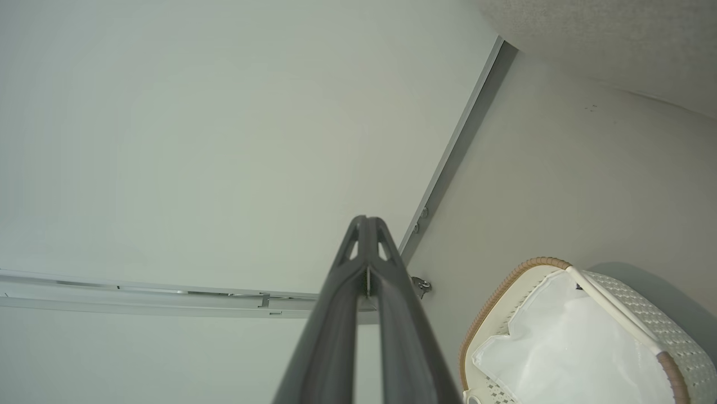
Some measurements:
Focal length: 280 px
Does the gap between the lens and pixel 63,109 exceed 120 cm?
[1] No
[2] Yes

[1] No

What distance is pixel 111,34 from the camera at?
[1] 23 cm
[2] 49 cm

[2] 49 cm

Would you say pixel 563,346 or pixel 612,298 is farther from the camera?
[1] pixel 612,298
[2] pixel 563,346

[2] pixel 563,346

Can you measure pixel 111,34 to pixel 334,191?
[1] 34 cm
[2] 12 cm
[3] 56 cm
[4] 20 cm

[3] 56 cm

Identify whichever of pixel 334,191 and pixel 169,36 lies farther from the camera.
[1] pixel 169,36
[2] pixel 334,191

[2] pixel 334,191

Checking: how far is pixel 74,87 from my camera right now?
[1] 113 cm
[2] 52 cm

[2] 52 cm

